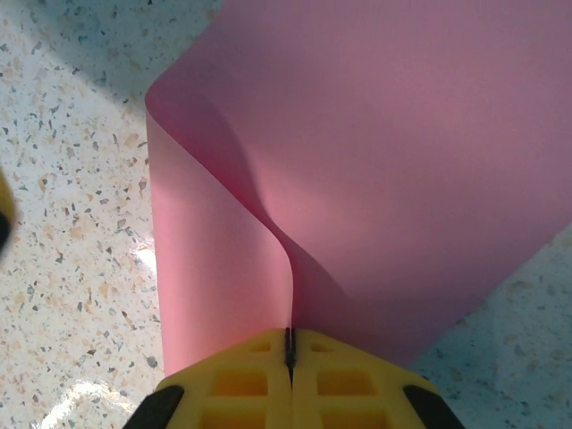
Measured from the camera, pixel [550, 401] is eight centimetres away.
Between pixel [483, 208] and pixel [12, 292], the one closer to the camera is pixel [483, 208].
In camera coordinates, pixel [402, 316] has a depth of nine centimetres.
